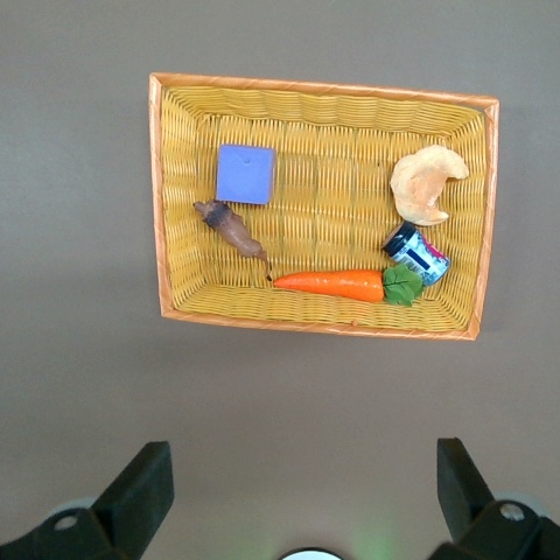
On the wrist cam picture, the yellow tray at (321,89) is away from where the fingers aim, vertically, by 9.1 inches up.
Counting only the direction the gripper points, the yellow tray at (321,89) is ahead of the jaw tips by 14.2 inches.
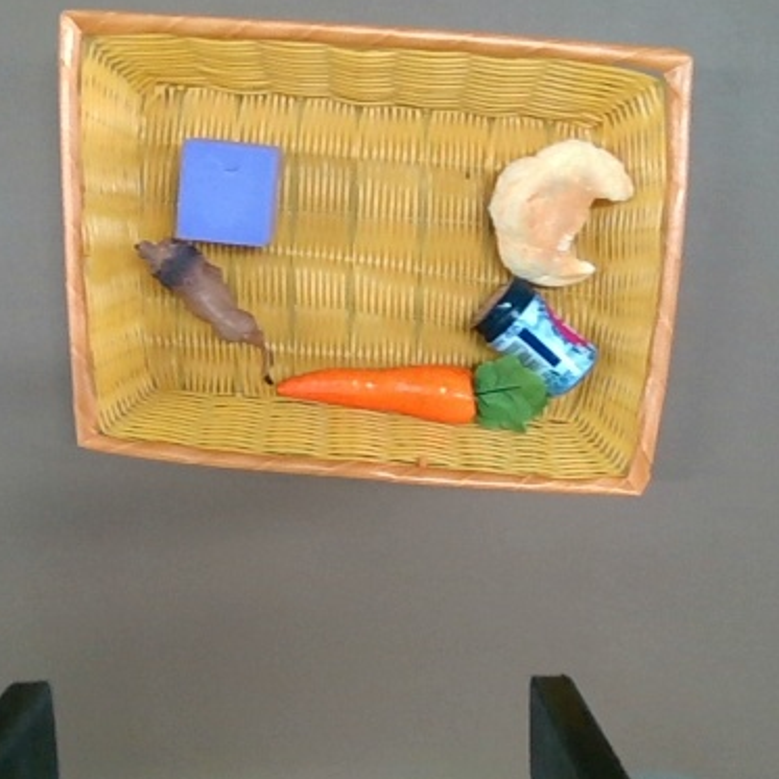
On the wrist cam picture, the yellow tray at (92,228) is away from where the fingers aim, vertically, by 5.0 inches up.
Counting only the direction the gripper points, the yellow tray is ahead of the jaw tips by 15.2 inches.
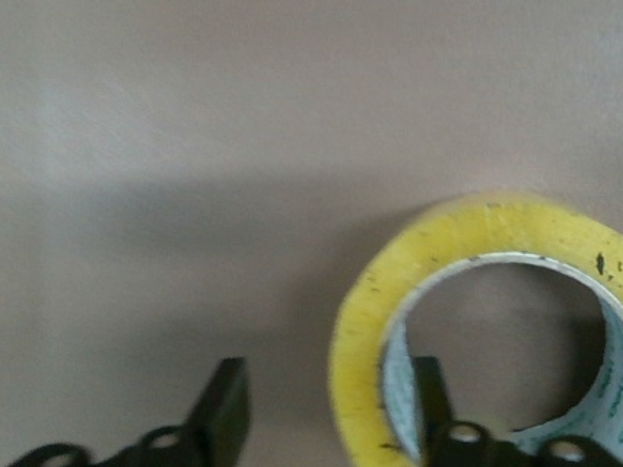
Counting only the direction the gripper points, the tape at (524,352) is ahead of the jaw tips by 1.5 inches.
